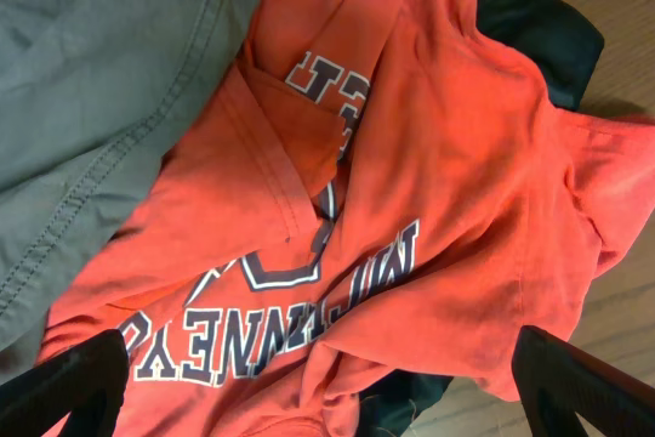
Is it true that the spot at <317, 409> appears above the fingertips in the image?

no

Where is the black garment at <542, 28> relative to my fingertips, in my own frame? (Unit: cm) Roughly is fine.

right by 14, then up by 8, then forward by 20

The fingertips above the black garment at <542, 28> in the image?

no

